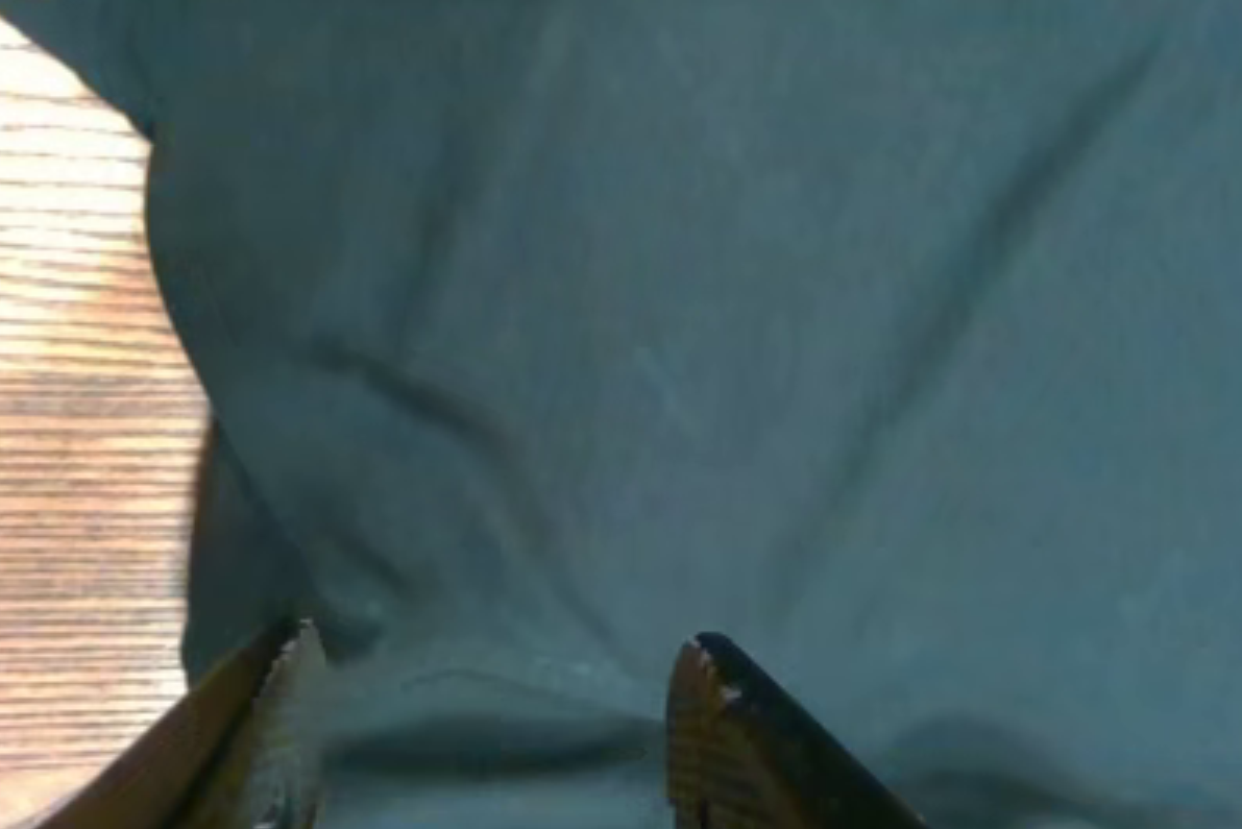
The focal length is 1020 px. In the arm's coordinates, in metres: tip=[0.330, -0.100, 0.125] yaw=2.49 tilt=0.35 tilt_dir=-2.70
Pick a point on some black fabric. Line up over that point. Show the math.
Black fabric: at (824, 198)
Going straight down, the gripper lands at: (399, 377)
Gap right in the image ≈ 0.097 m
Gap up in the image ≈ 0.040 m
Image right, in the arm's axes = (cos(yaw), sin(yaw)) = (cos(2.49), sin(2.49)) = (-0.795, 0.606)
Image up, in the arm's axes = (-sin(yaw), cos(yaw)) = (-0.606, -0.795)
Move = gap right × image right + gap up × image up = 0.097 × (-0.795, 0.606) + 0.040 × (-0.606, -0.795) = (-0.101, 0.027) m
New position = tip + move = (0.330, -0.100) + (-0.101, 0.027) = (0.229, -0.073) m
Length of the move = √((-0.101)² + 0.027²) = 0.105 m
Already lined up (within 0.02 m)? 0.105 ≥ 0.02, so no
